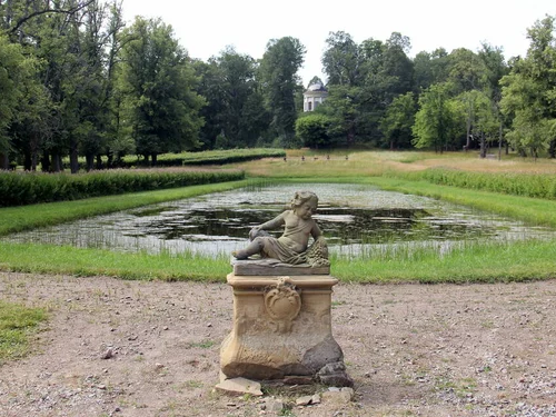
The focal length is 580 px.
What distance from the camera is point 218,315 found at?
808cm

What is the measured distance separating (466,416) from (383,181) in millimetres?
44014

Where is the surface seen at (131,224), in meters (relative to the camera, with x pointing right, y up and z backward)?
(-5.43, -0.58, -21.60)

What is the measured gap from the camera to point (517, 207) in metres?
24.6

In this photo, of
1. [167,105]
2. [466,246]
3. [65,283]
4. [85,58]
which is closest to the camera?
[65,283]

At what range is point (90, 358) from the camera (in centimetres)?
625

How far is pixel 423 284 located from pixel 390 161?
54.1 m

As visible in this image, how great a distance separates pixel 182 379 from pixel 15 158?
47.3m

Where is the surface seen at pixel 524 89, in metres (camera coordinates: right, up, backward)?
(21.97, 10.61, -51.25)

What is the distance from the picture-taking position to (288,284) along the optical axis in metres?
5.41

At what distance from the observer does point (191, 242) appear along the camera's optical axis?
669 inches

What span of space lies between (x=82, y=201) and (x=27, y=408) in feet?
77.5

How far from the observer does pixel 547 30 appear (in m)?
51.7

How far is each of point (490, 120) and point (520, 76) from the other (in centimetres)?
2385

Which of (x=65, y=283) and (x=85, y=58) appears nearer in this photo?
(x=65, y=283)

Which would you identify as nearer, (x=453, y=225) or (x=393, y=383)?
(x=393, y=383)

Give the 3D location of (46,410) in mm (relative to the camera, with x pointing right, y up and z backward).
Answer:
(-1928, -1684, -4851)

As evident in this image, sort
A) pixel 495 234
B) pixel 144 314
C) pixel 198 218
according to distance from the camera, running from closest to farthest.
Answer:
1. pixel 144 314
2. pixel 495 234
3. pixel 198 218

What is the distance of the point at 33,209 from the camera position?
74.6ft

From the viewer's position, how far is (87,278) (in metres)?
10.6

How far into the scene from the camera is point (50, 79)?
37667mm

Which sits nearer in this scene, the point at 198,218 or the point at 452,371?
the point at 452,371

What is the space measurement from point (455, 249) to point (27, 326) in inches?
412
